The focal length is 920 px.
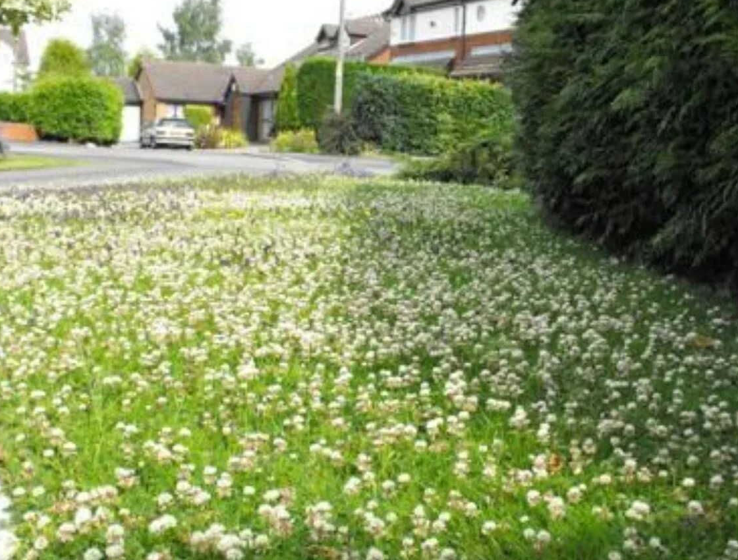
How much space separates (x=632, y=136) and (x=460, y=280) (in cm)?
181

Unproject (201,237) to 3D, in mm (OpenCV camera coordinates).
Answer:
(-1756, -448, 9690)

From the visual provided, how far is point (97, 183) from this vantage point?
17429mm

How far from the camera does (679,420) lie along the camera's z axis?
4.16 m

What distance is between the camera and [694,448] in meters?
3.85

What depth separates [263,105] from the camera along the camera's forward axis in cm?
5867

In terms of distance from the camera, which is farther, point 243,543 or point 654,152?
point 654,152

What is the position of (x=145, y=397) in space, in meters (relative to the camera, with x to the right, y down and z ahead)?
(-1.09, 0.57, 4.52)

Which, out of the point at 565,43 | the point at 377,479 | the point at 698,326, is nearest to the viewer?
the point at 377,479

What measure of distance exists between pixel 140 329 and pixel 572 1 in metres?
5.34

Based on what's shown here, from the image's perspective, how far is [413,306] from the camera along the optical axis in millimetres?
6466

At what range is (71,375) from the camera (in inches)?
192

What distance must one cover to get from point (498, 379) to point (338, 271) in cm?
323

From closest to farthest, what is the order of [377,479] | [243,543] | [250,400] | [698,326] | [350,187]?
[243,543] < [377,479] < [250,400] < [698,326] < [350,187]

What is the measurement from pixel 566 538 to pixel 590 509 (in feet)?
0.84

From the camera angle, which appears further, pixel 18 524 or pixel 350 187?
pixel 350 187

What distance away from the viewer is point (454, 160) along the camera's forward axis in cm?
1997

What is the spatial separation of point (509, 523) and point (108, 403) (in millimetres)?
2151

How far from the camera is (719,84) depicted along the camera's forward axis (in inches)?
239

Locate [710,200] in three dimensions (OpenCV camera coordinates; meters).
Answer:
(2.36, -0.55, 6.36)

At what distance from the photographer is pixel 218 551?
2.93 m

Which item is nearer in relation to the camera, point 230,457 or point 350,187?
point 230,457

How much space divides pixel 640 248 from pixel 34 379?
546 cm
